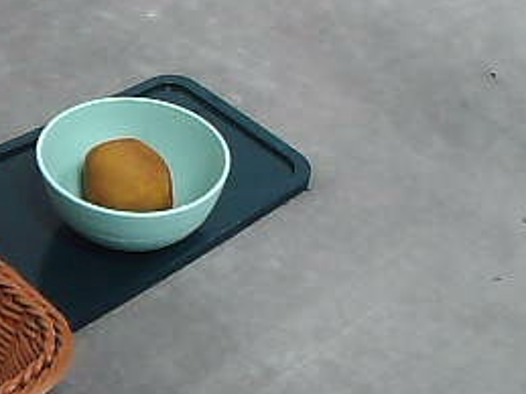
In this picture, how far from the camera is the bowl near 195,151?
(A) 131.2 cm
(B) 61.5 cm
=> B
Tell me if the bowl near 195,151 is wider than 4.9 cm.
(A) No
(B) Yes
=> B
